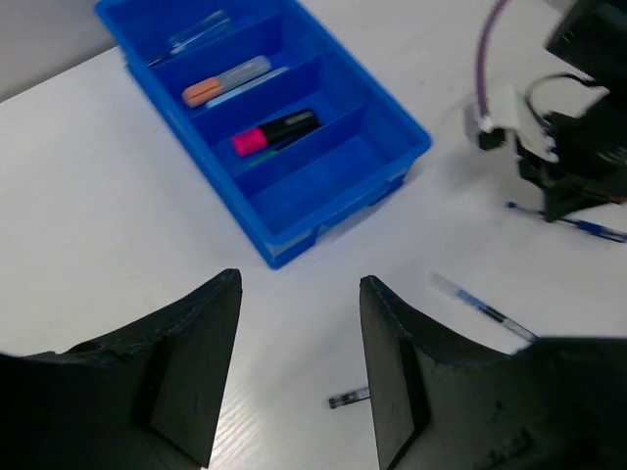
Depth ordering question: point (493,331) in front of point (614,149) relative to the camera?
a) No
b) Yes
a
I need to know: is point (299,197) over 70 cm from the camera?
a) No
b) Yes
a
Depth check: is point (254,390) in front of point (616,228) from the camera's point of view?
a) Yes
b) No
a
